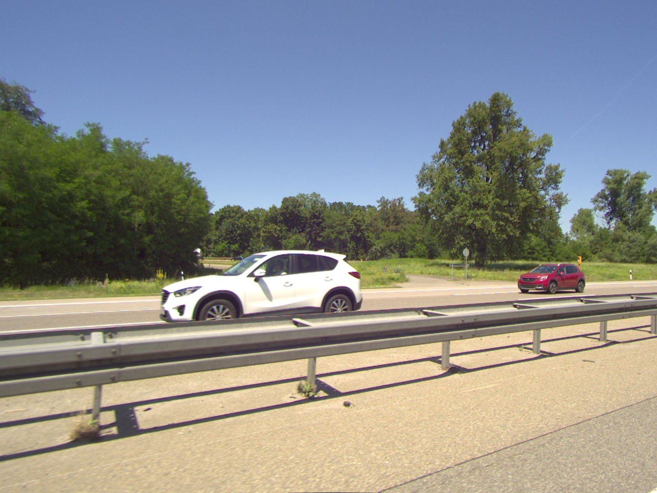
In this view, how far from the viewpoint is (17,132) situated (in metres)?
29.4

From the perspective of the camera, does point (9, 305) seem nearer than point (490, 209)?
Yes

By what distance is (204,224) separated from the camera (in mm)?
59010

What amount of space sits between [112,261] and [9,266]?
8638mm

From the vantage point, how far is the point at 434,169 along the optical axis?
6017cm

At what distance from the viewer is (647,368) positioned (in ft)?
17.4

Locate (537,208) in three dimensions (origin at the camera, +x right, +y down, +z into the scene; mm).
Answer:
(28554, -5008, 54682)

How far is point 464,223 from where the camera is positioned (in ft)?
164

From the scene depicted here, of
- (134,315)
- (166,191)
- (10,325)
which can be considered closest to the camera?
(10,325)

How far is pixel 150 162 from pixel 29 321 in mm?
36706

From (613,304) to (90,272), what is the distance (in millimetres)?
40702

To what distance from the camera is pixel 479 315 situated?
5.10 metres

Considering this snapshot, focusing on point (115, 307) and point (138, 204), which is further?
point (138, 204)

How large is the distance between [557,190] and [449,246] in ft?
50.5

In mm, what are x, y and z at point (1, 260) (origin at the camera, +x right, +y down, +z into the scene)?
(-25032, 1033, 31459)

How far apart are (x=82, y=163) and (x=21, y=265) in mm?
9449

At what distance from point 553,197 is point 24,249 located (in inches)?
2245

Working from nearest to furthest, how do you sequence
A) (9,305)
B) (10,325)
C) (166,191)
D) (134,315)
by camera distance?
(10,325), (134,315), (9,305), (166,191)

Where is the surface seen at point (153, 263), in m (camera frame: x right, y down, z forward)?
(-20.08, 1.83, 46.94)

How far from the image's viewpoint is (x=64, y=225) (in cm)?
3368

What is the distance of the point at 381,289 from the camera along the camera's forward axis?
31.9ft

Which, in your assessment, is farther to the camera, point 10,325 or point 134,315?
point 134,315

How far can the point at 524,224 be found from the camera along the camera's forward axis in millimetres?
52398
